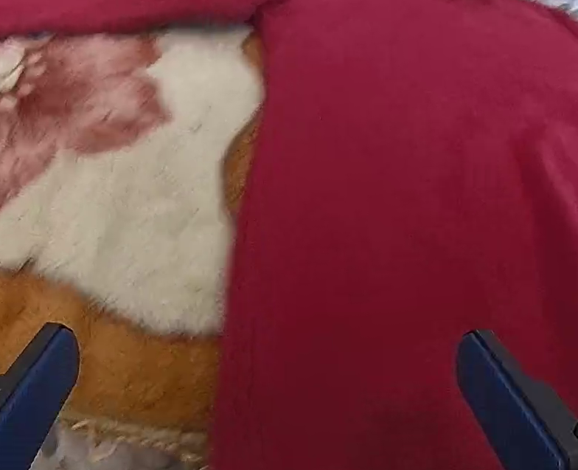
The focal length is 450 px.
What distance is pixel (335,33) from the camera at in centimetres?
The camera is 28.5 cm from pixel (335,33).

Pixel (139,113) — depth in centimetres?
Roughly 22.2 cm.

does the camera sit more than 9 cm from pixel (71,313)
yes

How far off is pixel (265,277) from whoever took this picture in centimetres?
Roughly 17.6 cm from the viewpoint.

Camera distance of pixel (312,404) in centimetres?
Close to 14.8 cm.

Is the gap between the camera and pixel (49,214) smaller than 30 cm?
yes

